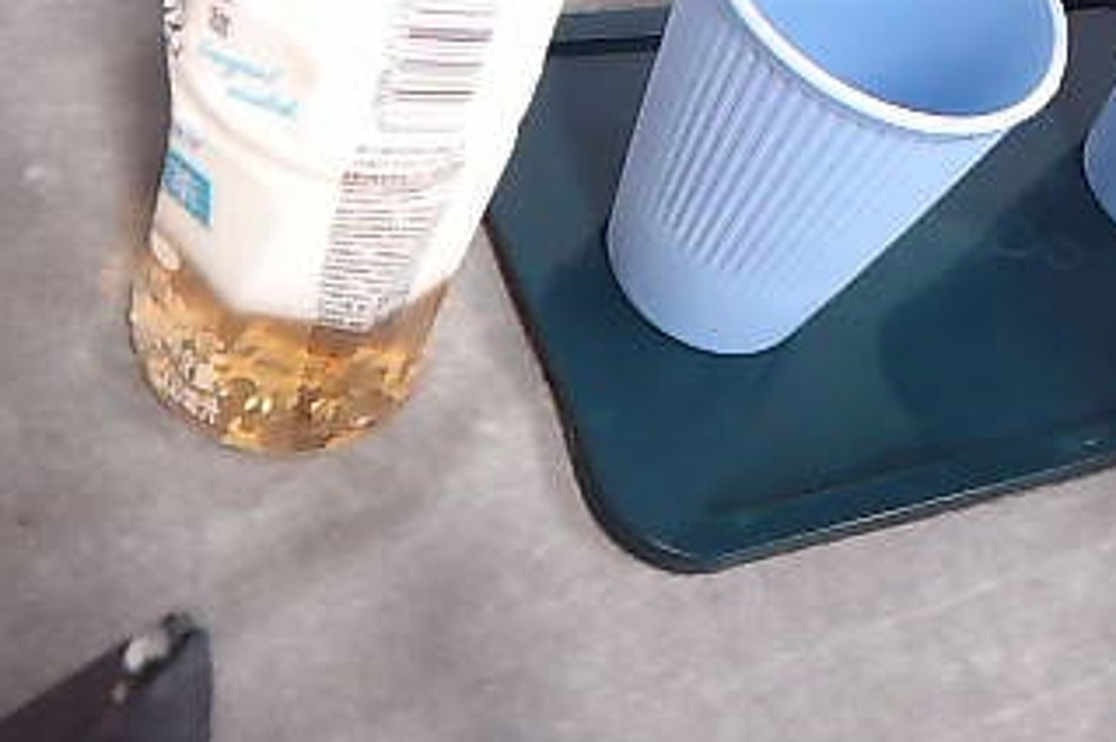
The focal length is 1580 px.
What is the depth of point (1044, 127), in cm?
47.8
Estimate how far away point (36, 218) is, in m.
0.36
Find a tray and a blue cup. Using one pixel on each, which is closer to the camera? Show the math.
Tray: pixel (1016, 348), depth ≈ 42.4 cm
Blue cup: pixel (865, 22), depth ≈ 37.8 cm
Compare the depths: 37.8 < 42.4
Answer: blue cup
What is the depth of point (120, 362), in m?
0.34
